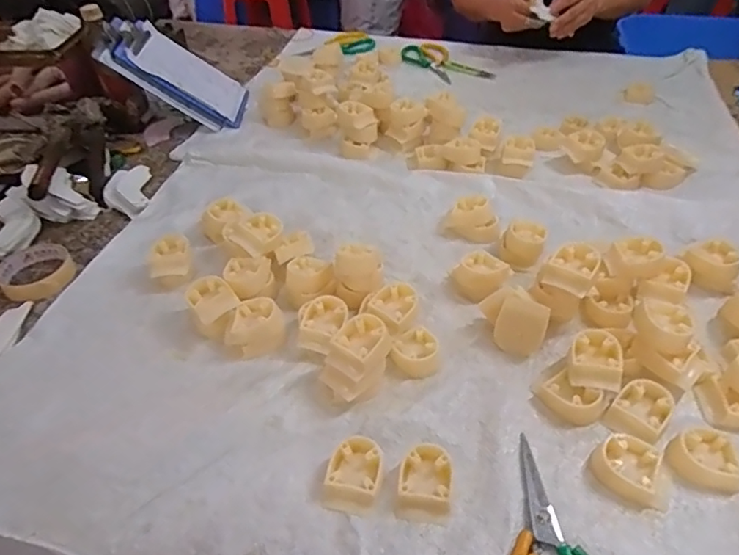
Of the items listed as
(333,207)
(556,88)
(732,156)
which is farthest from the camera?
(556,88)

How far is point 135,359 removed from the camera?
1.826 feet

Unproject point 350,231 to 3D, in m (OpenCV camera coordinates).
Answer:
(-0.027, -0.063, 0.725)

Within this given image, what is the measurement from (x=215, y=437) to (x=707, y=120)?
0.970 m

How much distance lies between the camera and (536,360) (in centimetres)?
55.2

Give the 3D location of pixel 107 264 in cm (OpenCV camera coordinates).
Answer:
(-33.1, -1.6, 66.4)

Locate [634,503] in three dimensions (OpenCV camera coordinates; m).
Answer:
(0.220, 0.187, 0.437)

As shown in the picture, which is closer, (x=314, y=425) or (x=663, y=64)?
(x=314, y=425)

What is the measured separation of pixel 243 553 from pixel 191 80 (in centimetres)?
78.2

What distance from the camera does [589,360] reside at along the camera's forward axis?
1.669ft

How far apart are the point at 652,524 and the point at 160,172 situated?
0.781 meters

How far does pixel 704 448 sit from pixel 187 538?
44.7cm

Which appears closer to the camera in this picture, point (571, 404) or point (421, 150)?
point (571, 404)

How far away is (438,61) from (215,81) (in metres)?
0.494

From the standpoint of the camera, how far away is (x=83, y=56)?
2.905 feet

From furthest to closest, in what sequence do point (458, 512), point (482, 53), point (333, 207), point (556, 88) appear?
point (482, 53) > point (556, 88) > point (333, 207) > point (458, 512)

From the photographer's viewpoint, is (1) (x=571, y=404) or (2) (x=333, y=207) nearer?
(1) (x=571, y=404)

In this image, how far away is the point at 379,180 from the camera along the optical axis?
80.8cm

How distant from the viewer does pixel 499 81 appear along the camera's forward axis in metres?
1.100

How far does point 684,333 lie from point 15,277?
0.764m

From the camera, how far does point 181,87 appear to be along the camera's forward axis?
0.891 meters

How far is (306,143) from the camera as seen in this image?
35.26 inches

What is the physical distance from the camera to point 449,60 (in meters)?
1.174
